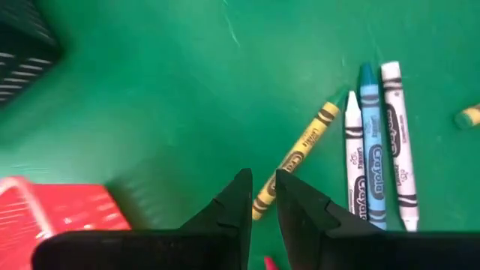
In the camera's view, which way, right or left, should the blue crayon @ (371, 151) be pushed to move it toward the gripper?

left

When packing items in order from the camera's right side to its left side, would the gripper be packed after the blue crayon @ (371, 151)?

yes

